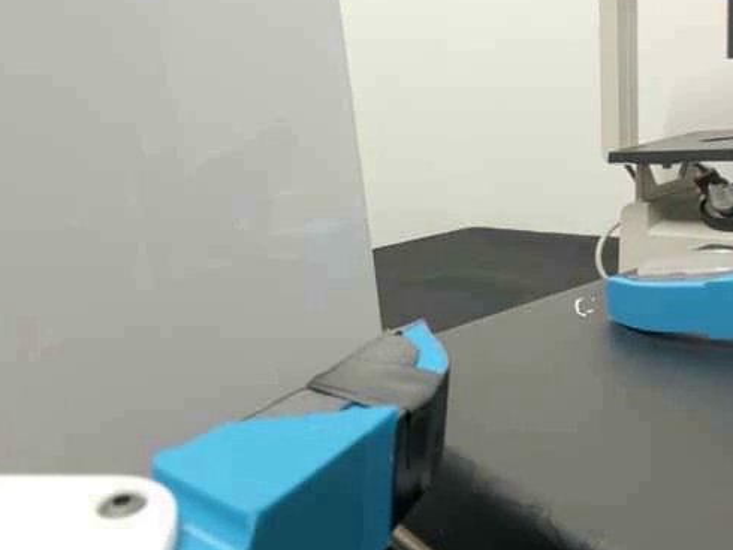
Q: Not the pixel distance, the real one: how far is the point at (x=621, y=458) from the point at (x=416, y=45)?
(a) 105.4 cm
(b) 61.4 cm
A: (a)
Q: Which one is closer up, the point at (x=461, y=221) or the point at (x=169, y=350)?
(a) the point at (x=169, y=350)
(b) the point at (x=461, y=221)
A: (a)
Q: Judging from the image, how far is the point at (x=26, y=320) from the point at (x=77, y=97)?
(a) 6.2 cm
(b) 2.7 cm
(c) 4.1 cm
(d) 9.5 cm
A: (d)
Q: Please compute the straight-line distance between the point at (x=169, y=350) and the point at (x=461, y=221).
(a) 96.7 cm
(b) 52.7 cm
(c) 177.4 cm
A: (a)
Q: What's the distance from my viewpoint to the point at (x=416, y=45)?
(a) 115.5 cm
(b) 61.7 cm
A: (a)
